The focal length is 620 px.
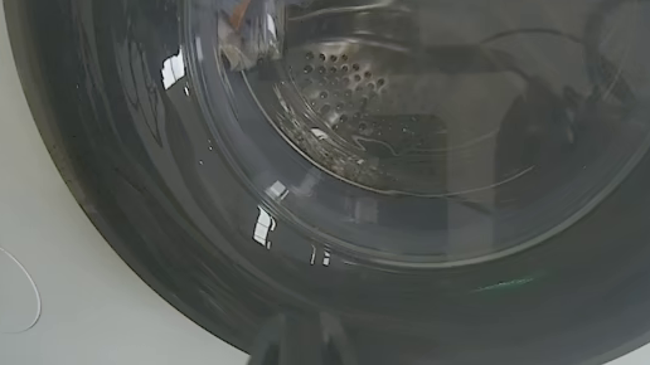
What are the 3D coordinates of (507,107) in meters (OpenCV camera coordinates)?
(0.109, -0.044, 0.367)

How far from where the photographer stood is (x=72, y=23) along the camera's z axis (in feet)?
1.151

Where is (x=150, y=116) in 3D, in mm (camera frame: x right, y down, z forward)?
(-103, -39, 373)

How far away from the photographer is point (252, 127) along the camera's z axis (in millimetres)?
397

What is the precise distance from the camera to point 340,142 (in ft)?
1.303

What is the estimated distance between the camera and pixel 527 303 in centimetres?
39.4

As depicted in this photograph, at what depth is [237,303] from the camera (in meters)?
0.412

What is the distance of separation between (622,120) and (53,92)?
33.0 cm

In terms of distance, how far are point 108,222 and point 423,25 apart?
227 millimetres

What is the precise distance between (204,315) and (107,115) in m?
0.149

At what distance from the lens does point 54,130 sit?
378 millimetres

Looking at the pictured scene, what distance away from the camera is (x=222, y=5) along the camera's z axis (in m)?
0.372

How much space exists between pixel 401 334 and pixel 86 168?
0.753 ft

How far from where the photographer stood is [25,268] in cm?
48.8

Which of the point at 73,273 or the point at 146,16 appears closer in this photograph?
the point at 146,16

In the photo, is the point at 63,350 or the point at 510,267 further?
the point at 63,350

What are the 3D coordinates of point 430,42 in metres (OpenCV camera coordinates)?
(0.062, -0.081, 0.362)

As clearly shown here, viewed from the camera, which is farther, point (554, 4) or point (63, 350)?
point (63, 350)

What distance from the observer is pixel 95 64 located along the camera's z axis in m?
0.357

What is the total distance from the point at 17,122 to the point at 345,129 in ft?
0.749

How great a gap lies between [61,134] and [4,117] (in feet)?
0.261
